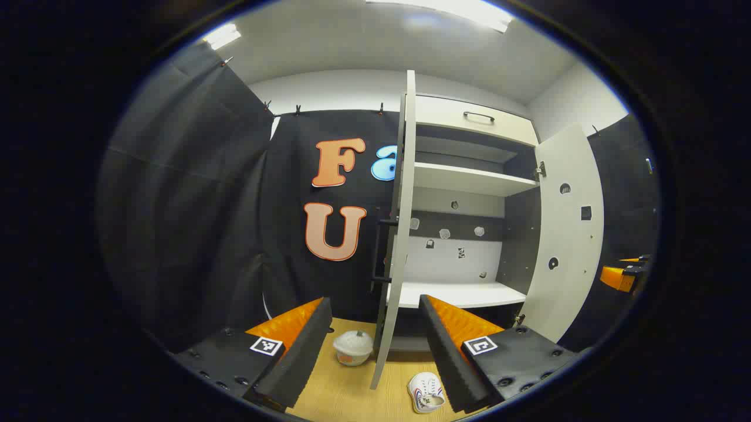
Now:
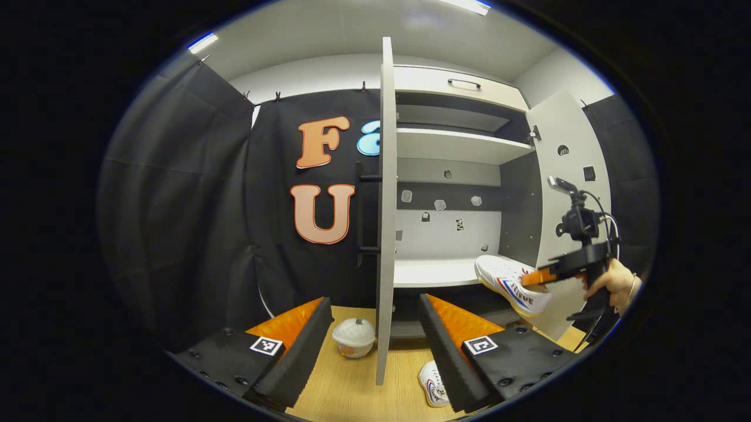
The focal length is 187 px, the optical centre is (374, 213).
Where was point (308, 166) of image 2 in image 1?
[323, 185]
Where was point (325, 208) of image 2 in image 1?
[336, 228]
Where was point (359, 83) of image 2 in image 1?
[377, 104]
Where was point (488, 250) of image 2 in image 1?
[486, 277]
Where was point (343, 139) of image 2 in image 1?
[358, 162]
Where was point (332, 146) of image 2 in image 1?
[347, 168]
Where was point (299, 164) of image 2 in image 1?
[314, 182]
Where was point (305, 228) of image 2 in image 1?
[315, 244]
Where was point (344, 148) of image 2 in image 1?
[358, 171]
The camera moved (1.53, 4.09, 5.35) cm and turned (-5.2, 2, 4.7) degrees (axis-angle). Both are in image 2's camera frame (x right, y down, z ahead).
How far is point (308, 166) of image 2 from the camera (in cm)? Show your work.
Same point in image 1: (323, 185)
Lens distortion: too large to triangulate
Depth by eye ~ 95.1 cm
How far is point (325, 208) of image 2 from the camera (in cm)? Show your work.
Same point in image 1: (336, 228)
Lens distortion: small
With the camera's turn undone = (336, 228) rotated by (5.2, -2, -4.7) degrees = (330, 214)
Disparity in y = 214 - 208 = 6 px, too small to triangulate
Depth by eye ~ 93.8 cm
